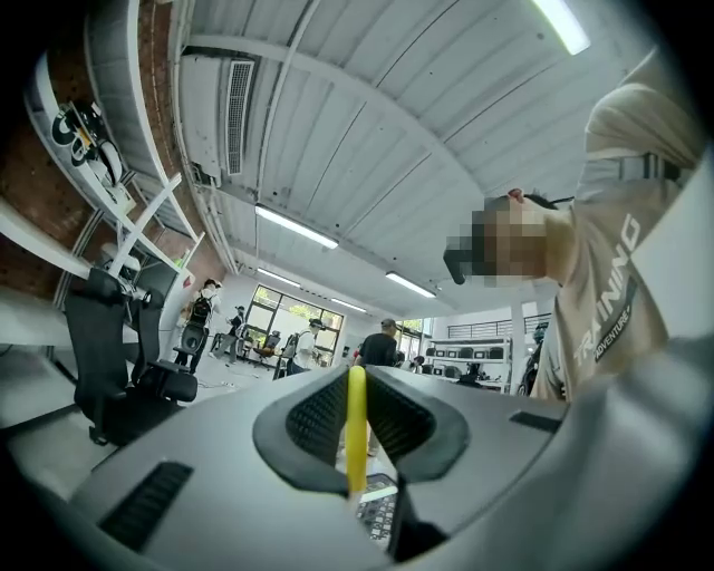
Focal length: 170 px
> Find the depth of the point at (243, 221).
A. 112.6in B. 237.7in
A
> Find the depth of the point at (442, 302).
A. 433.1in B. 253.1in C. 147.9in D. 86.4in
C
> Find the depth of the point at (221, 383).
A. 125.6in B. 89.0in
B
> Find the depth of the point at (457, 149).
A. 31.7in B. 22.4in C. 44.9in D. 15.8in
C
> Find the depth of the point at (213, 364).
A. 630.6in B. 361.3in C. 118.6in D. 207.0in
C
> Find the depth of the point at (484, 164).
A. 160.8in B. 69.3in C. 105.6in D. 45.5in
D
